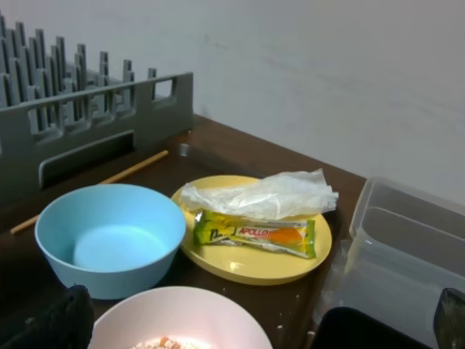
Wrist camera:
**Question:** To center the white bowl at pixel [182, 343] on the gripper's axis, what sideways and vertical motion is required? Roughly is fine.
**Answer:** 6 centimetres to the left, then 13 centimetres down.

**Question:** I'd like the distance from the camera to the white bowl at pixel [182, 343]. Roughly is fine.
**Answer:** 25 centimetres.

